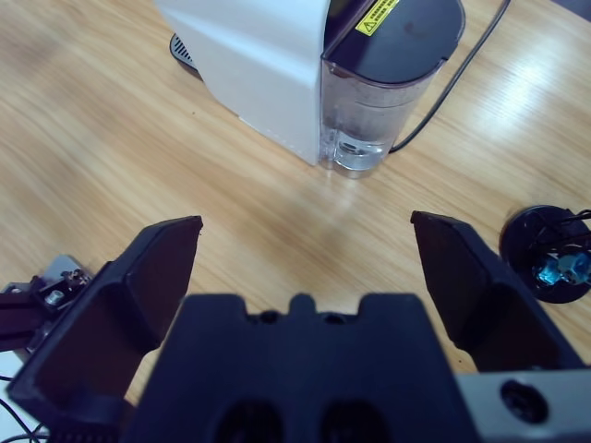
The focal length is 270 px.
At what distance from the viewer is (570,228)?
30.5 cm

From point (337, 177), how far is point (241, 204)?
12.5cm

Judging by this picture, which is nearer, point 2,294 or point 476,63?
point 2,294

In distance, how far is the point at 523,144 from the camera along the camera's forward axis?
33.9cm

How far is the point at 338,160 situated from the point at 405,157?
96 millimetres

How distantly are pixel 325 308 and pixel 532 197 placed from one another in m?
0.282

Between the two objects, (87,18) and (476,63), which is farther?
(87,18)

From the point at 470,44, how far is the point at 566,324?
0.374 m

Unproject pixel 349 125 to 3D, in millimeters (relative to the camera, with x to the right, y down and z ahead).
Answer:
(40, -93, 236)

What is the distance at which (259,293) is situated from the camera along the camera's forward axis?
321 mm

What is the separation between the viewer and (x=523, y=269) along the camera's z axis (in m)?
0.300

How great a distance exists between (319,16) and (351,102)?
60mm

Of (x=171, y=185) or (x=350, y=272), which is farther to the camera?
(x=171, y=185)

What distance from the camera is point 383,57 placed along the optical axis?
7.14 inches

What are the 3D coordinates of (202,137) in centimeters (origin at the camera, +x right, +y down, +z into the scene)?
(-13.4, -12.9, 36.6)

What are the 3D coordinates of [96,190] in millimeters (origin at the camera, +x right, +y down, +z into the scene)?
(-271, -57, 358)

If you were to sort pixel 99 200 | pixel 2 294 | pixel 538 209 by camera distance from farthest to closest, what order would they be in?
pixel 99 200
pixel 538 209
pixel 2 294

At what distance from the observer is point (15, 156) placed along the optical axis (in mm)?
377

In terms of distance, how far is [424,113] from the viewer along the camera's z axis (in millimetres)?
355

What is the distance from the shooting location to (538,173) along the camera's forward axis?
1.087 ft

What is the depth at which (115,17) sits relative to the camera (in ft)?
1.359

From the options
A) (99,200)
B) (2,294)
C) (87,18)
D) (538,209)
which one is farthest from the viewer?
(87,18)

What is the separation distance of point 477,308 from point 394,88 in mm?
156
